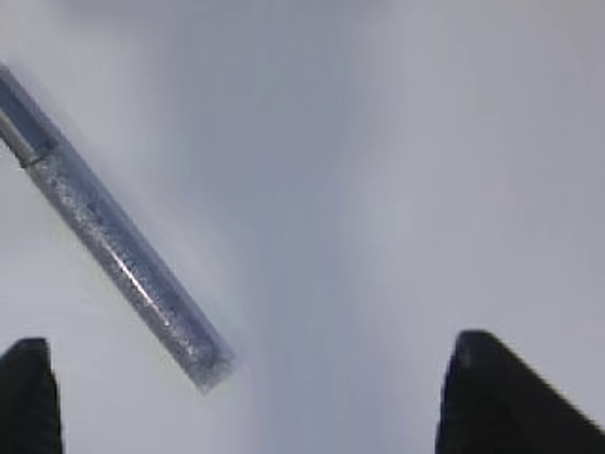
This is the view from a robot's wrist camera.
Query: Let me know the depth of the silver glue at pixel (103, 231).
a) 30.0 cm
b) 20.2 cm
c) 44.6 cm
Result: a)
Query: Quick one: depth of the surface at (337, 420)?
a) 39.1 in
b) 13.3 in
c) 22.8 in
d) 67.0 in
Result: b)
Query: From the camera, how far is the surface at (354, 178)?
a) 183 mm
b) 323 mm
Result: b)
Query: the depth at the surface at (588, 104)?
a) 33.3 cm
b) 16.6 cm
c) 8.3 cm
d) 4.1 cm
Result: a)
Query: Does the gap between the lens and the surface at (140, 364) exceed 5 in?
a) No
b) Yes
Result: b)
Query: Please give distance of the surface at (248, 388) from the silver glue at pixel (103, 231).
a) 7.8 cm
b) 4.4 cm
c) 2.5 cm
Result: a)
